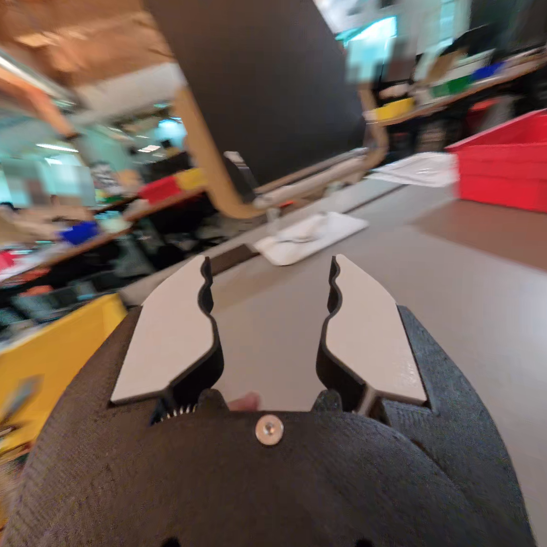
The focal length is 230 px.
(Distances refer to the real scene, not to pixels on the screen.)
The Euclidean distance from the point at (437, 111) to the point at (49, 16) measures 542.2 cm.
The camera is separated from the point at (387, 167) by 79.6 cm.
Seen from the camera, the point at (265, 526) lies at a depth of 3.8 cm.
Between the point at (230, 323) and the point at (265, 526), the distance is 34.1 cm.
The point at (113, 184) sits 223.2 cm from the camera.
In camera coordinates, the point at (437, 111) has a depth of 217.9 cm.
The point at (306, 235) sits 52.3 cm from the camera.
Comparing the point at (230, 323) with the point at (49, 16), the object at greater depth is the point at (49, 16).
